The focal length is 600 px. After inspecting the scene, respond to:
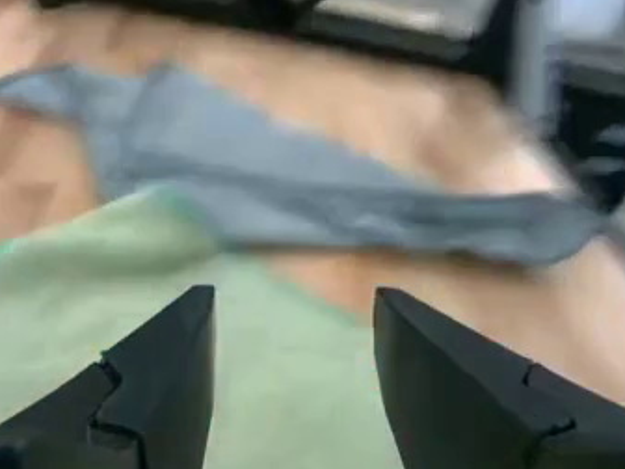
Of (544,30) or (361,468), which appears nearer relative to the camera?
(361,468)

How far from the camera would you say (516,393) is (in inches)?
2.77

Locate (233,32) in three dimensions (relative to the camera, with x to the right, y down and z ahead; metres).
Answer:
(-0.077, -0.196, 0.572)

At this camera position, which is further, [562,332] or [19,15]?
[19,15]

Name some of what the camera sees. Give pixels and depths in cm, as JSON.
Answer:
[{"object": "green towel", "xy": [51, 313], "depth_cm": 26.1}]

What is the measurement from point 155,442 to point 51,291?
0.23 metres

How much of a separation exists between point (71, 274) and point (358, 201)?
0.17 meters

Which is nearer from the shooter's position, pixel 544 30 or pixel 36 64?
pixel 36 64

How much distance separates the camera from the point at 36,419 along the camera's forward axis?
60 millimetres

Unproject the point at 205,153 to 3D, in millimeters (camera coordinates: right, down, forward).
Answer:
(-67, -50, 367)

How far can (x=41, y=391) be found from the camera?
0.754 feet

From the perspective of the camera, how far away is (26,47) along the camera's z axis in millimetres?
446

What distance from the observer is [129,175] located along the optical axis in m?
0.34

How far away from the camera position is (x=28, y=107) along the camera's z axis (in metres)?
0.38

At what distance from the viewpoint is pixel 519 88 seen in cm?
58.0

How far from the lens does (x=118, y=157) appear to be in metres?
0.35

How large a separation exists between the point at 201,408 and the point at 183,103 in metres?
0.34

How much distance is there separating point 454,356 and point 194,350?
0.03m
